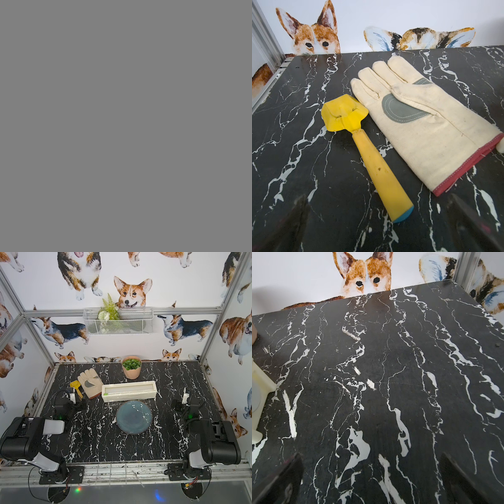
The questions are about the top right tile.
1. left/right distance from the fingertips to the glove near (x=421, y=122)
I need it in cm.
Right by 6 centimeters.
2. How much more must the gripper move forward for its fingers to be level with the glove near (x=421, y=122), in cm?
Around 13 centimeters.
